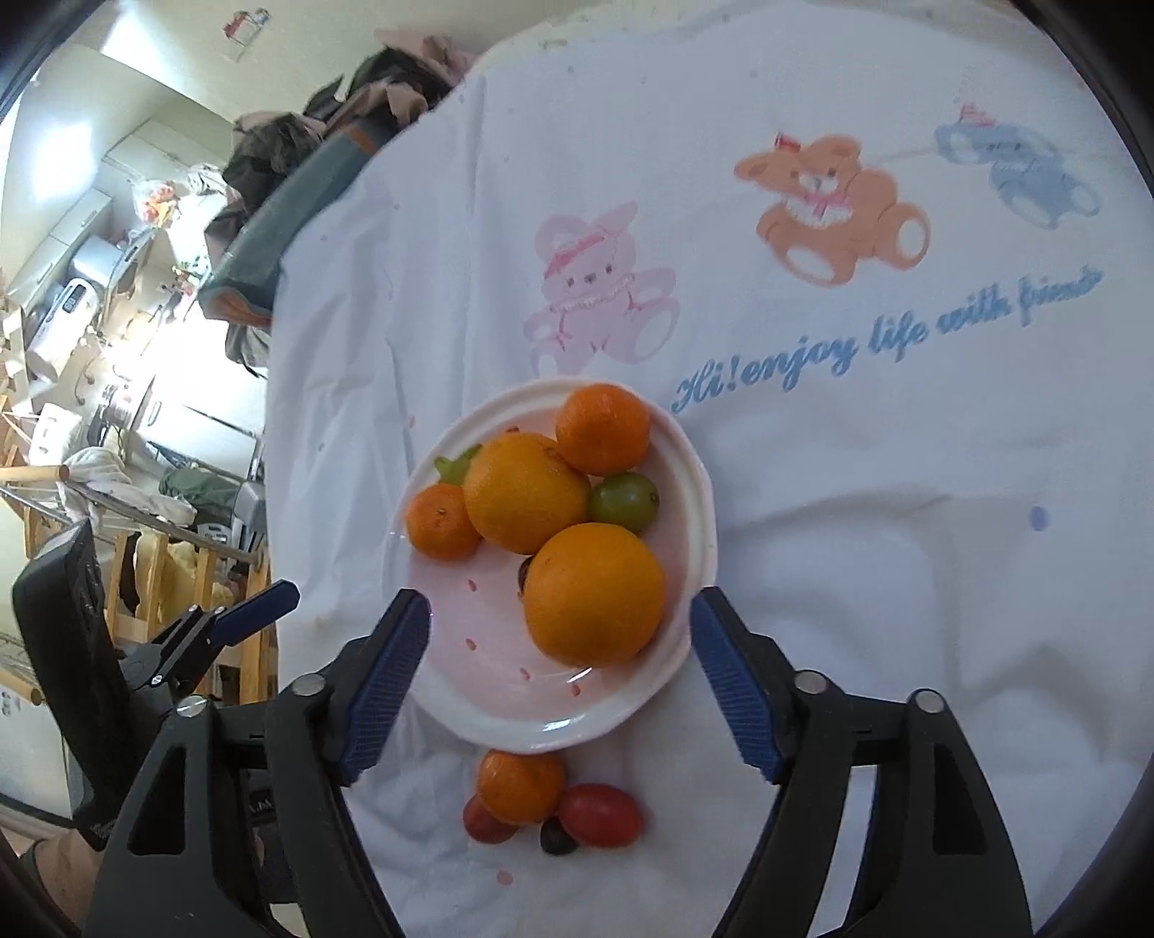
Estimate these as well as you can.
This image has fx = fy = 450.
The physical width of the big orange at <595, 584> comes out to 6 cm.
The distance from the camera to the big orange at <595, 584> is 16 cm.
